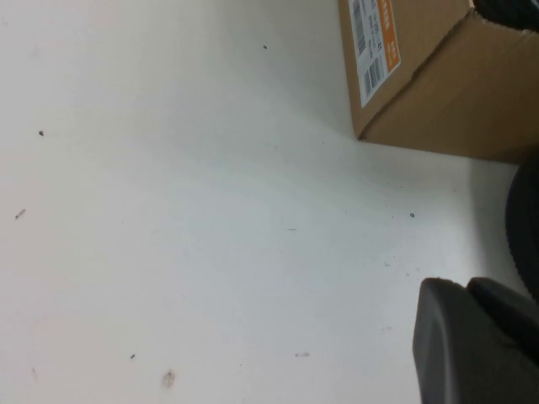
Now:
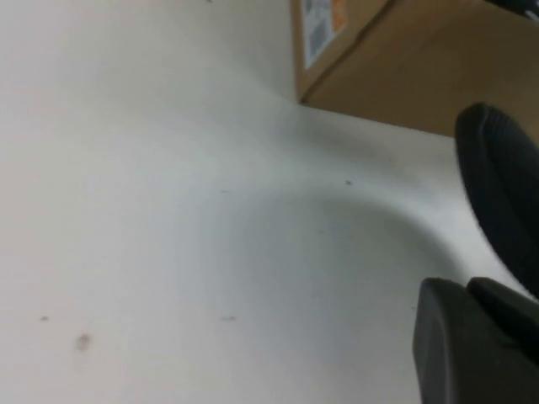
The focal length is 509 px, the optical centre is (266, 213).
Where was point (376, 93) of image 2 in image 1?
[434, 125]
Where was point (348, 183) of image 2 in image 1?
[411, 215]
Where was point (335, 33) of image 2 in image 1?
[390, 72]
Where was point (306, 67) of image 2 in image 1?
[362, 106]
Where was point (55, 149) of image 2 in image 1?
[136, 199]
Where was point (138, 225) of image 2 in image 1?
[212, 265]
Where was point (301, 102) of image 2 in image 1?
[359, 138]
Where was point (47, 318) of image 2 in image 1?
[135, 356]
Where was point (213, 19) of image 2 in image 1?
[271, 68]
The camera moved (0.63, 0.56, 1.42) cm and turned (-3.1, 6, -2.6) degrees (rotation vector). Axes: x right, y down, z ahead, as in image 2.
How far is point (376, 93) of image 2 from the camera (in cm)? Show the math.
Same point in image 1: (434, 125)
Lens distortion: small
With the camera's turn undone = (434, 125) rotated by (3.1, -6, 2.6) degrees = (382, 106)
Disparity in y = 106 - 93 = 13 px
Pixels from centre = 106 - 213 = -107 px
Depth = (focal length · move down - pixels from centre · move ahead) / disparity = (509 · 0.56 - (-107) · 1.42) / 13 = (285.04 - (-151.94)) / 13 = 436.98 / 13 = 33.6 cm
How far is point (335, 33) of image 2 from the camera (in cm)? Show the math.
Same point in image 1: (390, 72)
Lens distortion: small
With the camera's turn undone = (390, 72) rotated by (3.1, -6, 2.6) degrees = (343, 50)
Disparity in y = 50 - 33 = 17 px
Pixels from centre = 50 - 213 = -163 px
Depth = (focal length · move down - pixels from centre · move ahead) / disparity = (509 · 0.56 - (-163) · 1.42) / 17 = (285.04 - (-231.46)) / 17 = 516.5 / 17 = 30.4 cm
